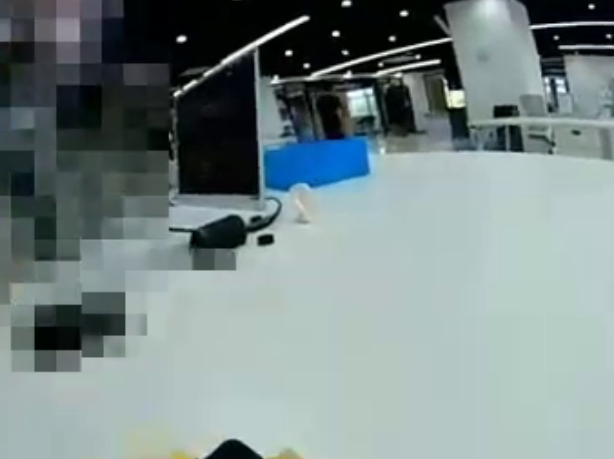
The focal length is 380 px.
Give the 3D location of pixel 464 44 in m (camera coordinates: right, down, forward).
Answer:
(2.523, -2.884, 5.109)

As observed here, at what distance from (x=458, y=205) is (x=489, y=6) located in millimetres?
5913

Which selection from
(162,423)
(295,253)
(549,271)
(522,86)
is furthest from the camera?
(522,86)

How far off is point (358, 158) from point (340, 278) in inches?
22.61

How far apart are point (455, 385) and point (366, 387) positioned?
5.0cm

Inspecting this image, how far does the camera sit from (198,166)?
695 mm

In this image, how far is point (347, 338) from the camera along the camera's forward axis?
0.811 feet

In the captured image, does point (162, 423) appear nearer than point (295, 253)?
Yes

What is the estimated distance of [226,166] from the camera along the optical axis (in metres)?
0.613

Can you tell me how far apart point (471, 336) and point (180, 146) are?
694 mm

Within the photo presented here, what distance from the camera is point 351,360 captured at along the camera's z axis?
0.223 m

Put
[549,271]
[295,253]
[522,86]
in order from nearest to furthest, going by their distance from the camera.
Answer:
[549,271]
[295,253]
[522,86]

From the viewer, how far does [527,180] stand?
61.6 cm

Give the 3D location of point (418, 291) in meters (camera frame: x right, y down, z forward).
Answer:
(0.091, 0.047, 0.296)

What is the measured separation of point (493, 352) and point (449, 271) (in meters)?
0.123

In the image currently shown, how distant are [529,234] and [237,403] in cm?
34.4

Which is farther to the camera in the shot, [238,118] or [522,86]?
[522,86]

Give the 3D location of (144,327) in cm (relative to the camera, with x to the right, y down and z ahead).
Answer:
(-14.2, 8.5, 30.6)

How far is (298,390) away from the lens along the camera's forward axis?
0.201 m

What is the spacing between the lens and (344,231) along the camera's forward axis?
48.3cm

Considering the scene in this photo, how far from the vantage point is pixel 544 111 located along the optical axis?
4.283 metres

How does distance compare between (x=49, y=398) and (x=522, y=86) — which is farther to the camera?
(x=522, y=86)

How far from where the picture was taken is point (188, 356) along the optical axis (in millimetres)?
252
